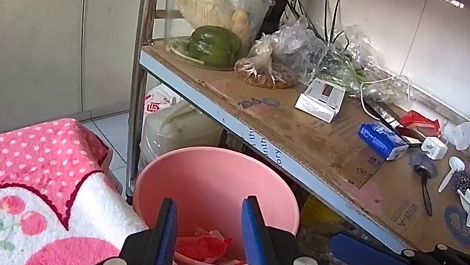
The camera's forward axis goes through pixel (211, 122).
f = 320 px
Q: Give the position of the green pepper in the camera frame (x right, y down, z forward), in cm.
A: (0.3, -16.4, 60.1)
